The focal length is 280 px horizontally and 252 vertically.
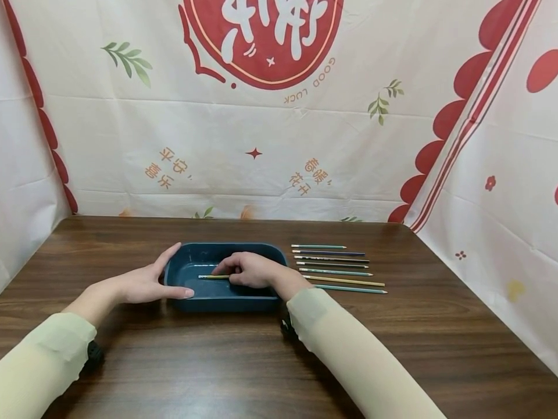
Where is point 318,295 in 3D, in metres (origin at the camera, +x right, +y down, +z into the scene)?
(0.061, 0.152, 0.453)

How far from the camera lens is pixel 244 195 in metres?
0.775

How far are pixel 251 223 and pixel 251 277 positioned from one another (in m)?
0.299

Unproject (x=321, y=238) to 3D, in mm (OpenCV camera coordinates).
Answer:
(114, 89, 781)

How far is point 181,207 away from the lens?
747 millimetres

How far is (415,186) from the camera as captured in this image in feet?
2.827

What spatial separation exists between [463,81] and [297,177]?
442mm

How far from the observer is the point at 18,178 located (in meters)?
0.526

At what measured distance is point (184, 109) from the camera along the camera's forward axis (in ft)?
1.949

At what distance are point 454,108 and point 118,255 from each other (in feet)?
2.955

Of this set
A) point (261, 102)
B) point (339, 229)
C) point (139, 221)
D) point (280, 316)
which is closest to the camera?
point (280, 316)

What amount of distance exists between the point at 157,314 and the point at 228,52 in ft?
1.923

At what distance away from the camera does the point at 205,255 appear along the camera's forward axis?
1.997ft

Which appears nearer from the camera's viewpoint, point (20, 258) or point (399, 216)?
point (20, 258)

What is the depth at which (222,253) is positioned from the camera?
0.621 m

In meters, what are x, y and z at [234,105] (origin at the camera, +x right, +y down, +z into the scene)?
(-0.101, -0.262, 0.621)

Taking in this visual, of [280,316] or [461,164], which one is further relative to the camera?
[461,164]

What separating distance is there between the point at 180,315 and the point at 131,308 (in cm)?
9.2

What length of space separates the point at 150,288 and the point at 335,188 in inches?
22.48

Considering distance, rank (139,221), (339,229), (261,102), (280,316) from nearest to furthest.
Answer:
(280,316)
(261,102)
(139,221)
(339,229)

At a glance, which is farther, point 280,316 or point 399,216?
point 399,216

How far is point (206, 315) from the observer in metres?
0.510

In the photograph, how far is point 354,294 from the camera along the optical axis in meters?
0.625
